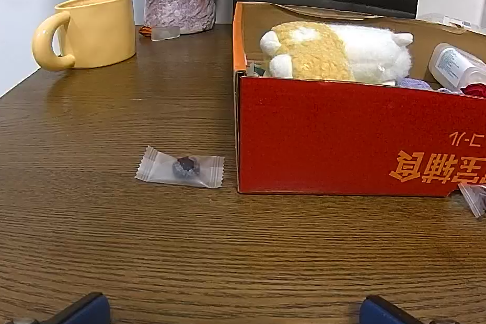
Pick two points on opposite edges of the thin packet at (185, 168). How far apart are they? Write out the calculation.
Real size ≈ 5.1 cm
Edge pixels: (140, 162), (222, 174)
Size in pixels = sqrt((222 - 140)^2 + (174 - 162)^2) = 83 px
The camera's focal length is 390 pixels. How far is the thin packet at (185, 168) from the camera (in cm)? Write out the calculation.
Distance from the camera = focal length * real size / size in pixels = 390 * 5.1 / 83 = 24.0 cm
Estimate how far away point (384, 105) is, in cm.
18.2
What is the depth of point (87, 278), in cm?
17.1
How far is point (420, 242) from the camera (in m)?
0.192
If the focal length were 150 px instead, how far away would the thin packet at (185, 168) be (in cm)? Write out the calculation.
Distance from the camera = focal length * real size / size in pixels = 150 * 5.1 / 83 = 9.2 cm
